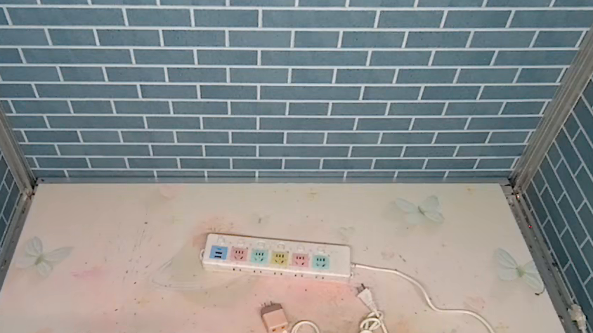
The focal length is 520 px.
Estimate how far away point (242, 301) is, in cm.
103.2
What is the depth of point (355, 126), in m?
1.155
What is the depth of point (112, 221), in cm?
116.4
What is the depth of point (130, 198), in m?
1.225
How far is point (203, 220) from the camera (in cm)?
116.1
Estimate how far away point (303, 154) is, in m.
1.214
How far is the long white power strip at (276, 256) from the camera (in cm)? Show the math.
Real size ~ 31.0 cm
Edges: (200, 251), (351, 262)
Size in the image = sqrt((351 - 200)**2 + (262 - 251)**2) = 151 px
Depth = focal length * real size / size in the image = 520 * 31.0 / 151 = 106.8 cm
